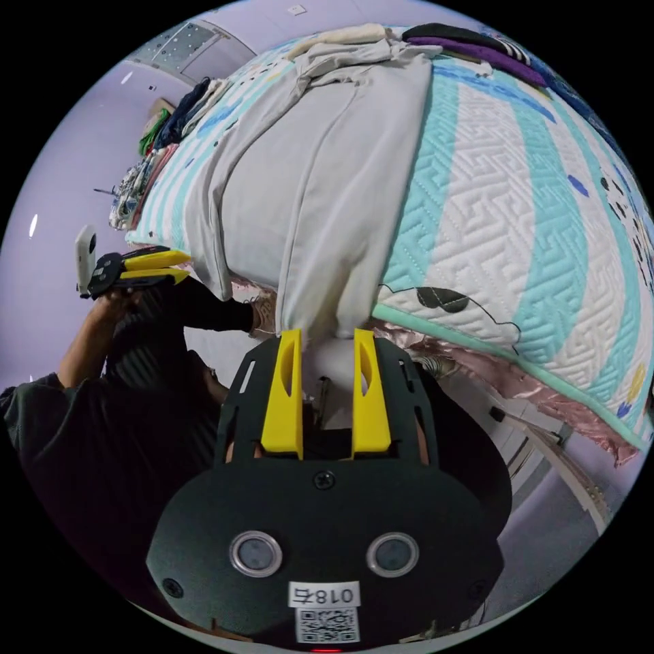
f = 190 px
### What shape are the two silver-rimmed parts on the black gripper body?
They're round.

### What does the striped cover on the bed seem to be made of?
It looks like quilted, padded fabric.

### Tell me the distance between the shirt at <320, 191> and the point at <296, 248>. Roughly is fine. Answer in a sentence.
I'd say 6 cm.

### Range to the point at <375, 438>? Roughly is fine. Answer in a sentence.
It's roughly 6 cm from the lens.

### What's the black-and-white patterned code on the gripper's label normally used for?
It's a QR code, normally scanned to identify something or pull up information.

